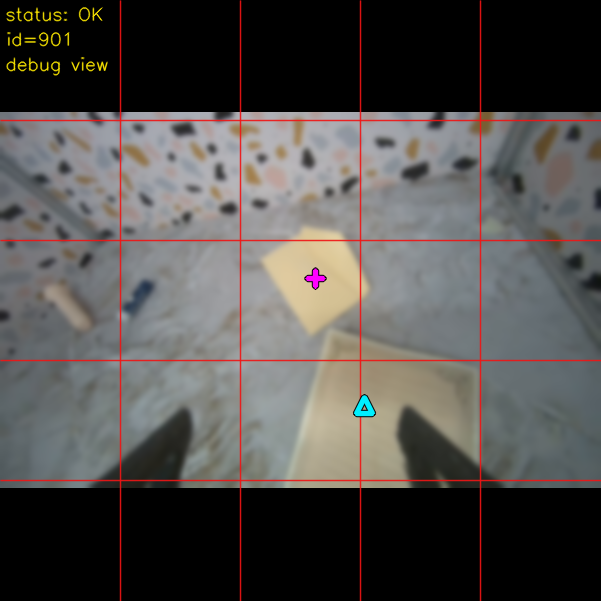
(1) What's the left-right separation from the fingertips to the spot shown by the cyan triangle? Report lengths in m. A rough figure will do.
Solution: right: 0.09 m
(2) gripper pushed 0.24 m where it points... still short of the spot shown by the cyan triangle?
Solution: no
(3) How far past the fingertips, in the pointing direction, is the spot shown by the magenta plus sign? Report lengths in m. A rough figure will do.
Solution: 0.31 m
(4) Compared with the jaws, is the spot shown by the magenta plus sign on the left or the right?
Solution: right
